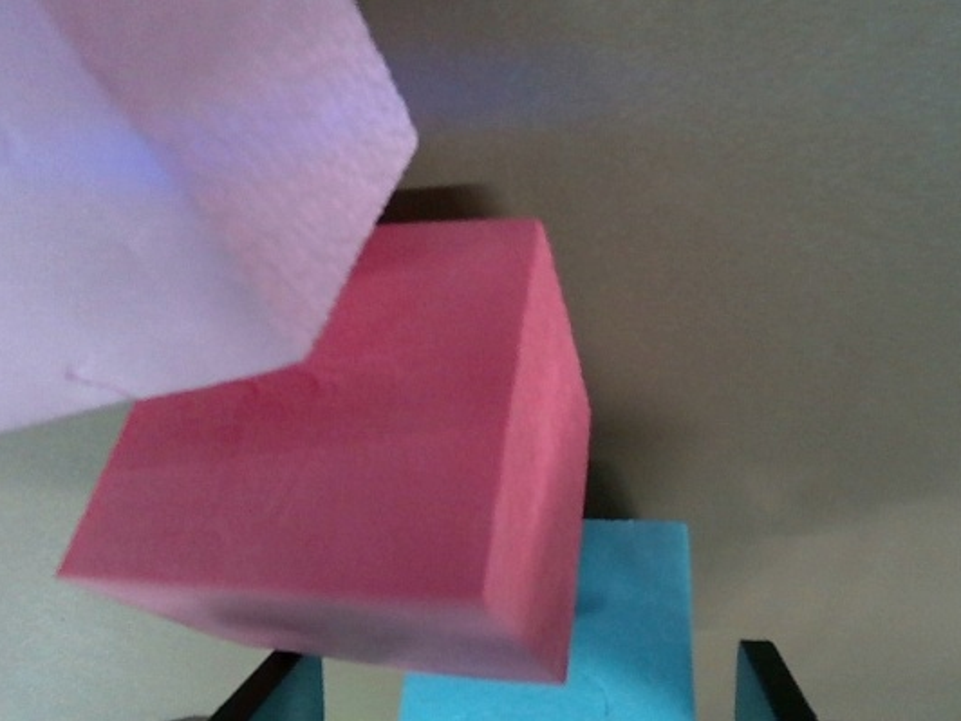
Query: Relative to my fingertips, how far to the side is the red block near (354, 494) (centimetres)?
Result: Left: 1.7 cm.
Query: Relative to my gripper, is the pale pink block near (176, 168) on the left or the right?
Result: Left.
